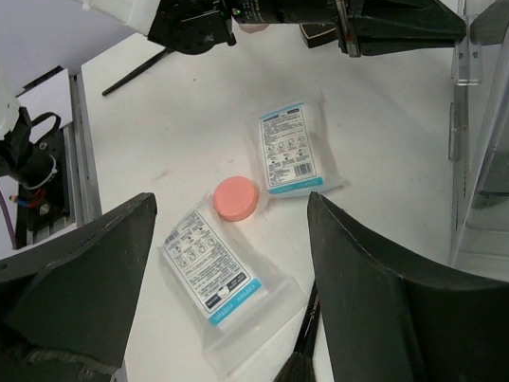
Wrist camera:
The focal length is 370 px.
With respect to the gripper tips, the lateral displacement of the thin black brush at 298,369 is 5.3 cm to the right.
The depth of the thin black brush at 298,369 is 33.3 cm.
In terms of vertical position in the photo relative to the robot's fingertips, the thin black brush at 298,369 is further down.
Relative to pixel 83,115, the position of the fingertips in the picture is lower.
